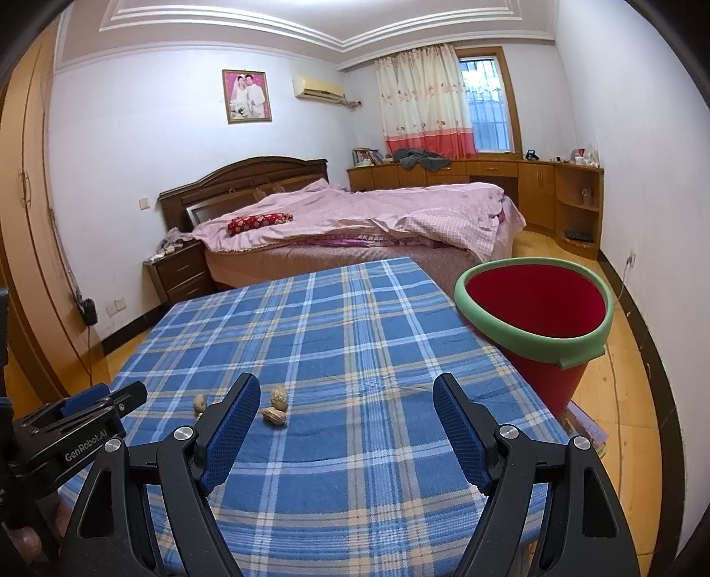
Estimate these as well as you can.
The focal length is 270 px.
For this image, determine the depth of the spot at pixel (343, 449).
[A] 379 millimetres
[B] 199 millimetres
[B] 199 millimetres
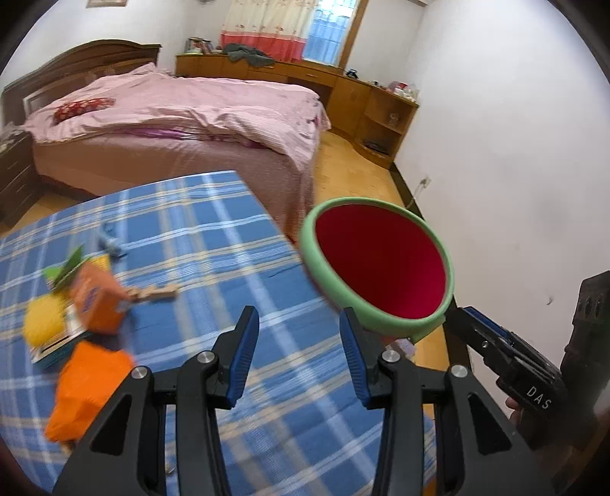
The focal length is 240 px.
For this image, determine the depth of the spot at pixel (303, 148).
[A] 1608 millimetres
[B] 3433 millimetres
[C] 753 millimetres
[C] 753 millimetres
